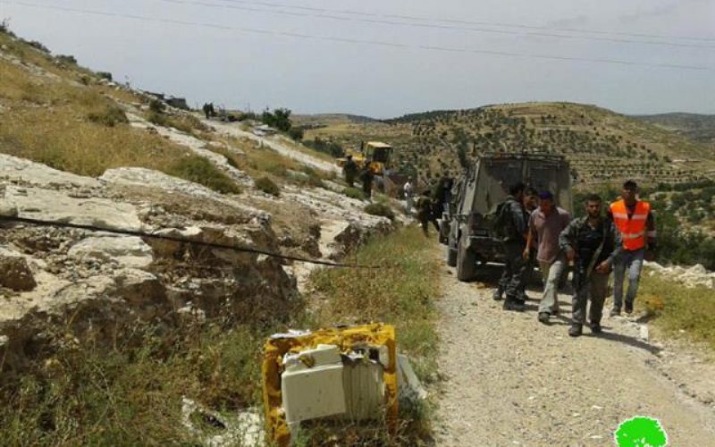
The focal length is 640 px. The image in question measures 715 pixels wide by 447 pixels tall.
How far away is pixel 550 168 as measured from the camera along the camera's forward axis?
1088 cm

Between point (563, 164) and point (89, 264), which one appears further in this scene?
point (563, 164)

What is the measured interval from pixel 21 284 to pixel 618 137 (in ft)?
271

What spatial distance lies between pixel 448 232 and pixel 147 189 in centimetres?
986

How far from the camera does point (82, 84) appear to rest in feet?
92.6

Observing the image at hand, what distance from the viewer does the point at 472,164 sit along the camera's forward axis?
11828 mm

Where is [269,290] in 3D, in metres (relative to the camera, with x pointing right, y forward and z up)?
(-0.87, 6.36, -0.67)

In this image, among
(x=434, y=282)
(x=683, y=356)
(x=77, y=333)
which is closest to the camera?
(x=77, y=333)

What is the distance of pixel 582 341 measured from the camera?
7.13m

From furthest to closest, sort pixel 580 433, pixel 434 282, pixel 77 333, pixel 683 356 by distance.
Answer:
1. pixel 434 282
2. pixel 683 356
3. pixel 580 433
4. pixel 77 333

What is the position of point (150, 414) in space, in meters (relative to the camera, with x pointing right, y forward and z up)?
(-1.18, 3.67, -1.09)

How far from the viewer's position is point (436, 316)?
795 cm

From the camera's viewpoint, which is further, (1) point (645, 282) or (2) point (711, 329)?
(1) point (645, 282)

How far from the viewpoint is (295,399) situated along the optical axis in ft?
12.2

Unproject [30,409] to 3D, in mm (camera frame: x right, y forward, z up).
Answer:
(-1728, 3395, -981)

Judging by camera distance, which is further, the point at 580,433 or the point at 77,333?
the point at 580,433

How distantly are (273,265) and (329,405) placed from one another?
3.08m

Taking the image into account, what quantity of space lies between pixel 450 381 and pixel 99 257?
3.13m

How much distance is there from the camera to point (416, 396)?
4.43 m

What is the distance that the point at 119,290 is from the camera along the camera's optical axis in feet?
14.9

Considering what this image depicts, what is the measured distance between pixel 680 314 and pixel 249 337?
5.69 metres

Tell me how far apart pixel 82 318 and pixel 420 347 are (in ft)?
10.7

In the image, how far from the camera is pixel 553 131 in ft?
250
